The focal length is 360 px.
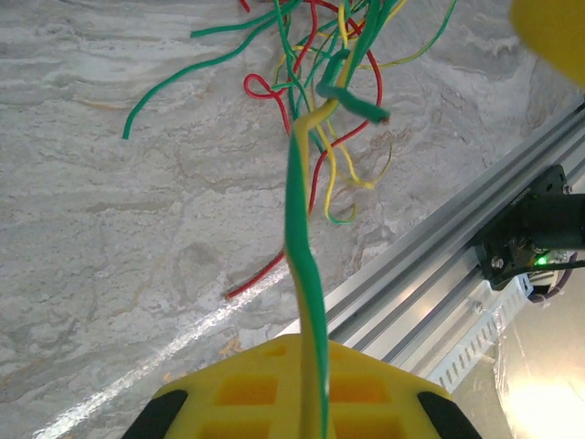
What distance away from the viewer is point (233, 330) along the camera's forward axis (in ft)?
0.78

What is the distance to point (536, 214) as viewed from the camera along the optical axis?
0.39 m

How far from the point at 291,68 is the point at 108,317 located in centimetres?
20.1

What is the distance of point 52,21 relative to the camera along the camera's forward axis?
7.38 inches

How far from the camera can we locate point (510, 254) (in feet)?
1.26

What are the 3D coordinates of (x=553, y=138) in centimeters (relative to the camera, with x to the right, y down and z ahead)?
(33.9, -10.8, 46.9)

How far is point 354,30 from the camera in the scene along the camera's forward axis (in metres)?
0.28

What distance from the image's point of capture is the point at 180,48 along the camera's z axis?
221 millimetres

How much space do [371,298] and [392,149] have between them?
13.0 centimetres

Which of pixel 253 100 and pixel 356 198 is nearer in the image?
pixel 253 100

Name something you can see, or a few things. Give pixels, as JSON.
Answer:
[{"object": "green-and-yellow cable", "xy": [302, 210]}]

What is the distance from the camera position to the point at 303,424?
56 mm

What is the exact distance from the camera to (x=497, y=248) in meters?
0.38

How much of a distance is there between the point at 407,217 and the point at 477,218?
4.34 inches

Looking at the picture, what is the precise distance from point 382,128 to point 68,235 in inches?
9.62

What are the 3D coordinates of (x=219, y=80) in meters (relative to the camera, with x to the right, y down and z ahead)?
(-0.050, -0.091, 0.234)

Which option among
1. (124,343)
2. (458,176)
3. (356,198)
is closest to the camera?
(124,343)

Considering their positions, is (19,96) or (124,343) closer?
(19,96)
